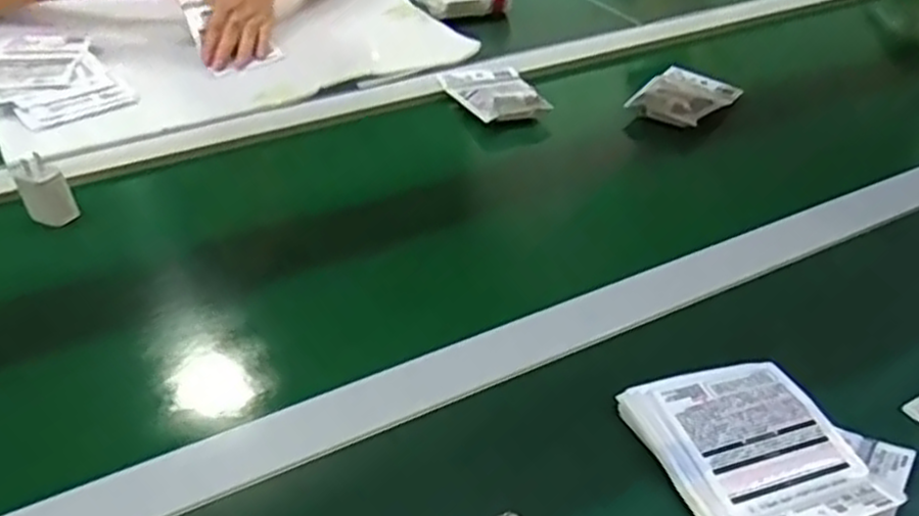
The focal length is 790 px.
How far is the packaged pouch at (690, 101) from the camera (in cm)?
92.9
